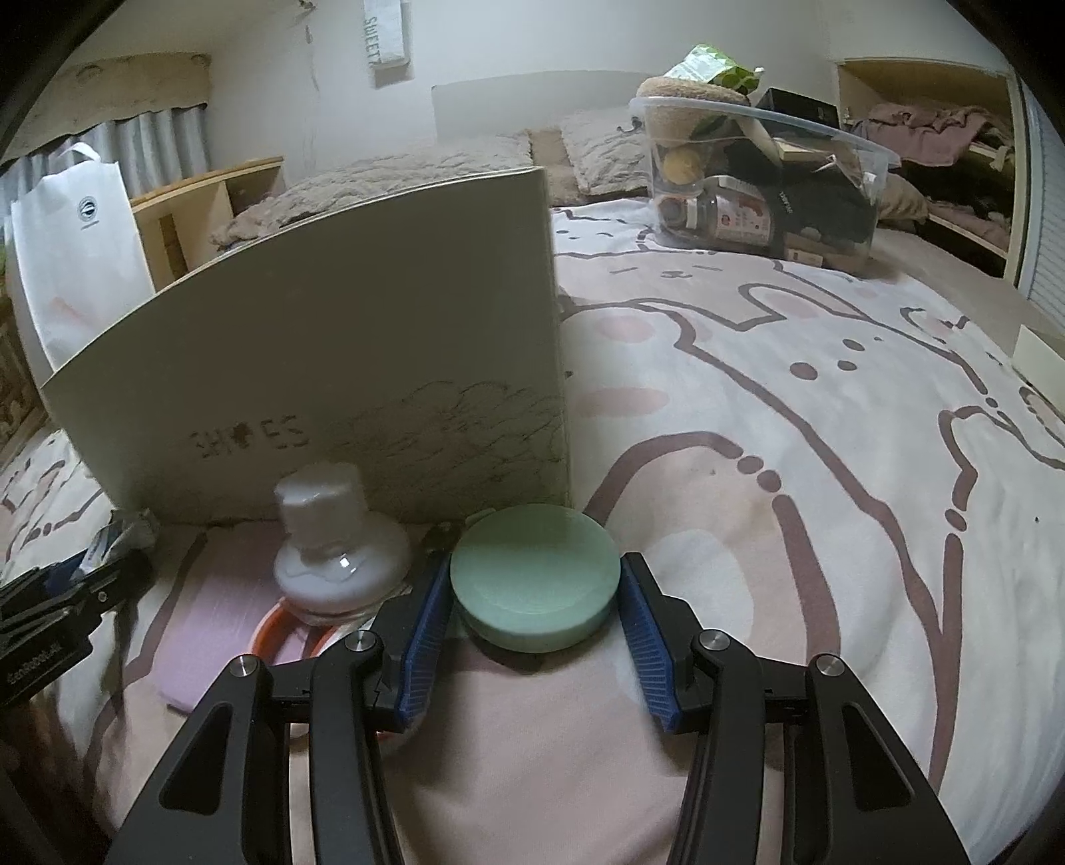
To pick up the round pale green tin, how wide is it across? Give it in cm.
4.6cm
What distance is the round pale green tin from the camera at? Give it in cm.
10.8cm
